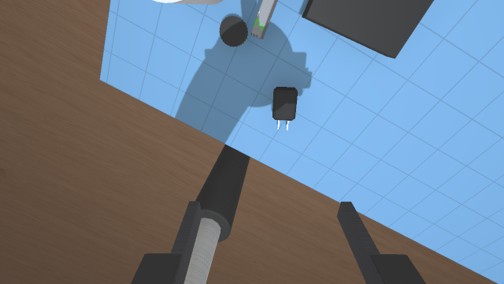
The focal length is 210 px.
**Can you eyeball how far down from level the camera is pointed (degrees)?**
about 62°

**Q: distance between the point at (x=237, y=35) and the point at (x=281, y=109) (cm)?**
about 10.4 centimeters

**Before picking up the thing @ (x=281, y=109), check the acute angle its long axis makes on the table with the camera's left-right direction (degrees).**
about 90°

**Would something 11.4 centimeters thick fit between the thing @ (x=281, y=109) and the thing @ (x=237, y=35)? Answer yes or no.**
no

